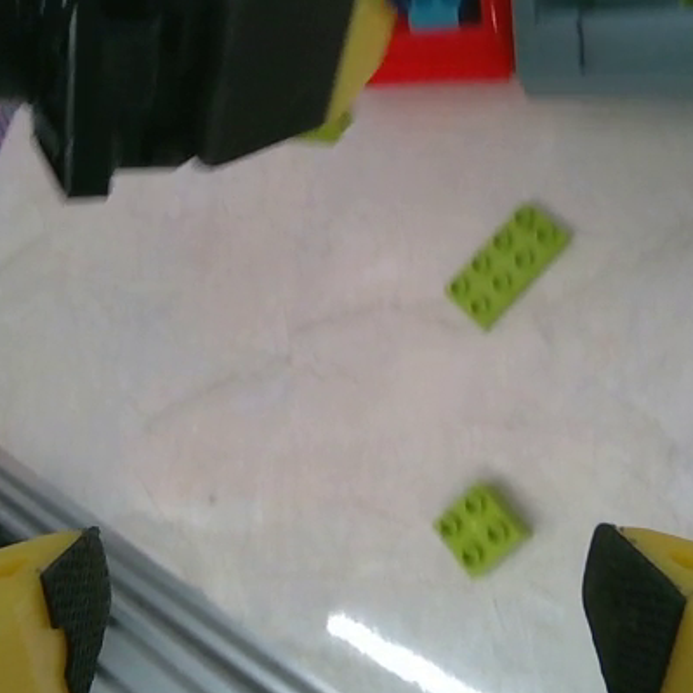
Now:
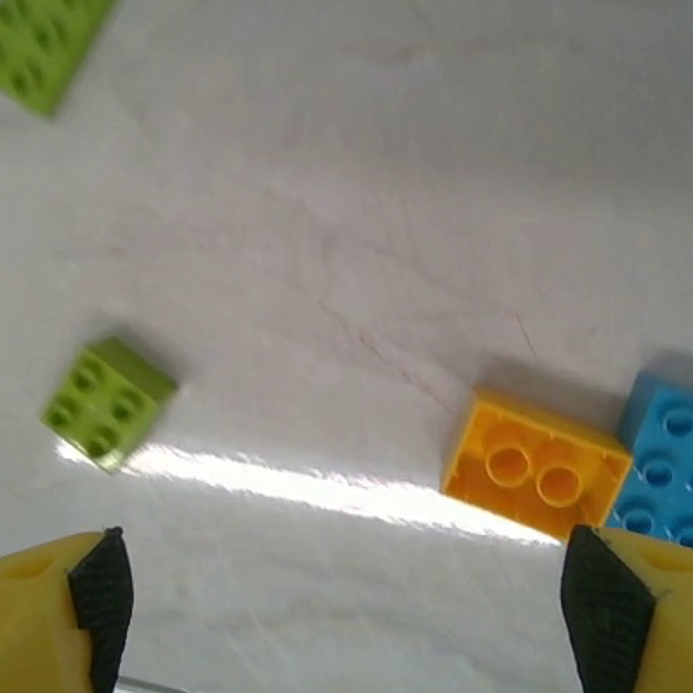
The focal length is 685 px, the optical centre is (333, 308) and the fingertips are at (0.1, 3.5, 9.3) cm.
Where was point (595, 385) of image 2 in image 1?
out of view
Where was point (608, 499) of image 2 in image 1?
out of view
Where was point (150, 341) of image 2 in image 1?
[518, 495]
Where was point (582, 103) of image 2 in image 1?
out of view
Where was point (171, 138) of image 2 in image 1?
[566, 358]
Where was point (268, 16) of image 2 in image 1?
[653, 291]
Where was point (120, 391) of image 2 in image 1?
[495, 520]
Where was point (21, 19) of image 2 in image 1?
[486, 271]
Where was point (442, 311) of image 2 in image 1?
out of view
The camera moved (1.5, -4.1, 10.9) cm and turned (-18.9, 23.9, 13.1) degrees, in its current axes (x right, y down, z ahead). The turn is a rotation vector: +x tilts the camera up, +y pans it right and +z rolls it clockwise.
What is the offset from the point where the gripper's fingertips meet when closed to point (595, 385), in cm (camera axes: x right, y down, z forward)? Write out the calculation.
In image 1: out of view, so can't triangulate
Depth ≈ 21.7 cm
Right of the camera = (x - centre x) * depth / focal length = (595 - 333) * 21.7 / 685 = 8.3 cm
Down from the camera = (y - centre y) * depth / focal length = (385 - 308) * 21.7 / 685 = 2.4 cm
Offset = (right, down, depth) - fingertips = (8.3, 2.4, 21.7) - (0.1, 3.5, 9.3) = (8.2, -1.1, 12.4) cm
Between the fingers? no
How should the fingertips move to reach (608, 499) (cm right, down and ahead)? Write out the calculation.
In image 1: out of view, so can't triangulate
Depth ≈ 19.9 cm
Right of the camera = (x - centre x) * depth / focal length = (608 - 333) * 19.9 / 685 = 8.0 cm
Down from the camera = (y - centre y) * depth / focal length = (499 - 308) * 19.9 / 685 = 5.5 cm
Offset = (right, down, depth) - fingertips = (8.0, 5.5, 19.9) - (0.1, 3.5, 9.3) = (7.9, 2.0, 10.6) cm
Between the fingers? no
